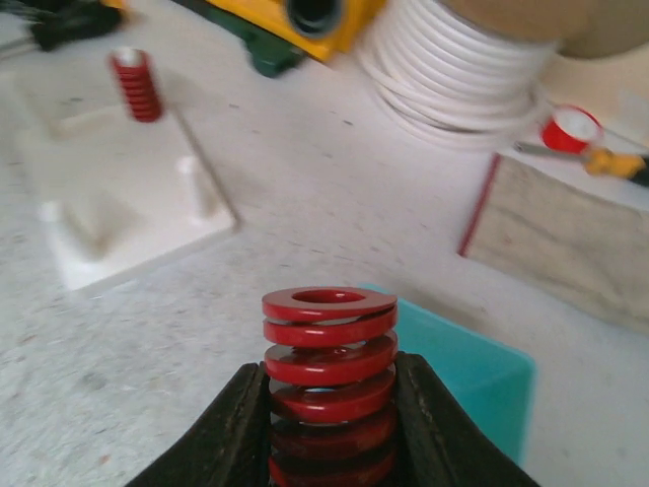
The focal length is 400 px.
[INFO] point (174, 419) camera depth (inches): 9.3
[INFO] depth reading for point (484, 96) (inches): 13.9
[INFO] point (155, 420) vs point (320, 459) farther: point (155, 420)
[INFO] farther object (point (414, 63) | point (213, 256)): point (414, 63)
[INFO] point (31, 281) depth (inches): 10.5
